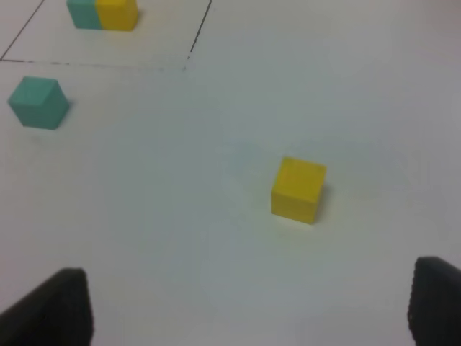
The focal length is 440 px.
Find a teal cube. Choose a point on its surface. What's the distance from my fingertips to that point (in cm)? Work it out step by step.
Where the fingertips would meet: at (241, 282), depth ~ 12.0 cm
Teal cube: at (38, 101), depth ~ 45.5 cm
Ahead = object depth - fingertip depth = 45.5 - 12.0 = 33.5 cm
Right of the fingertips ~ -20.1 cm
Down from the fingertips ~ -10.3 cm
Distance = sqrt(ahead**2 + right**2 + down**2) = sqrt(33.5**2 + (-20.1)**2 + (-10.3)**2) = 40.4 cm
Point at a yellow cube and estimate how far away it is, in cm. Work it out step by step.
Pixel: (298, 189)
Edge pixels: (289, 218), (304, 160)
Span in the image = sqrt((304 - 289)**2 + (218 - 160)**2) = 60 px
Actual span ~ 5.3 cm
Depth = focal length * actual span / span in the image = 440 * 5.3 / 60 = 38.9 cm
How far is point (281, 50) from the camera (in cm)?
54.4
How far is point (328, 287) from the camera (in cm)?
35.2
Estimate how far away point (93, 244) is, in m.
0.385
